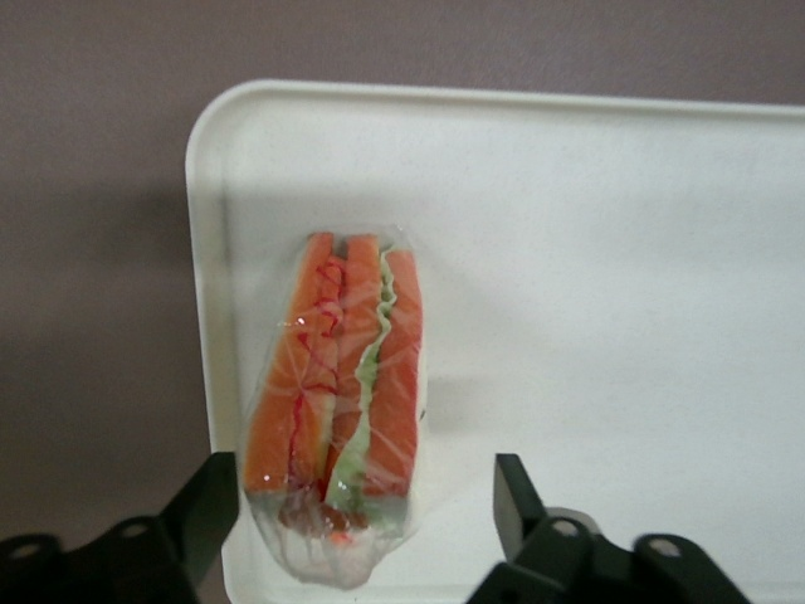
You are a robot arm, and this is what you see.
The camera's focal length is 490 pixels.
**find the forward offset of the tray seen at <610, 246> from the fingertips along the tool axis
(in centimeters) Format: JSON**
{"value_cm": 6.4}

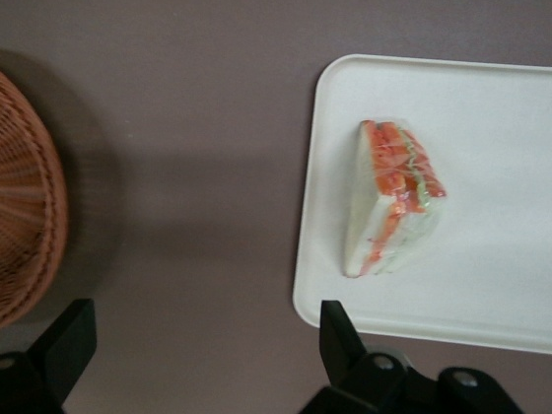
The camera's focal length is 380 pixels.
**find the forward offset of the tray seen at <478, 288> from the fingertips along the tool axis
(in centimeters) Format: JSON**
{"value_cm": 19.8}

